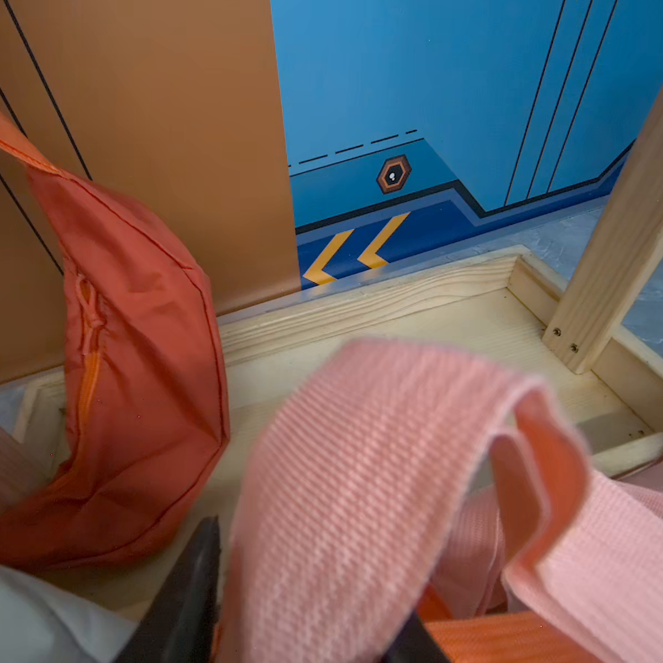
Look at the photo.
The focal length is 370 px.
What horizontal-and-vertical displacement aligns the gripper with the pink strap @ column 353, row 514?
1: 0.5 in to the right and 1.0 in up 2: 0.5 in to the right and 1.0 in down
Answer:
1
What's the distance to the pink strap @ column 353, row 514 from the camera position?
1: 2.8 in 2: 6.1 in
Answer:
1
